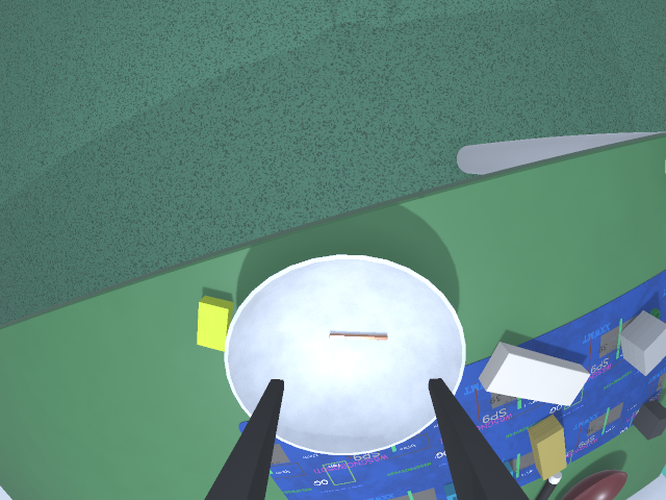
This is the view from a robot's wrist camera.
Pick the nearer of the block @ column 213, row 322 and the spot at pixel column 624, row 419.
the block @ column 213, row 322

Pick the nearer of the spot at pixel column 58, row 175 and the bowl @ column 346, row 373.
the bowl @ column 346, row 373

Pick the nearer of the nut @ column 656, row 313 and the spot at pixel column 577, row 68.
the nut @ column 656, row 313

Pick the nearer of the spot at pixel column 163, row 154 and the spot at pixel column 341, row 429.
the spot at pixel column 341, row 429

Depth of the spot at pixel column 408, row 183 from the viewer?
101.6 cm

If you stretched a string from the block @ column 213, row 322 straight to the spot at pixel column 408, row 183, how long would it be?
85.7 cm

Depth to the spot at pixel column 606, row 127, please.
93.8 cm

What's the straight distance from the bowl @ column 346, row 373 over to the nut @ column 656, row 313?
39.2 cm

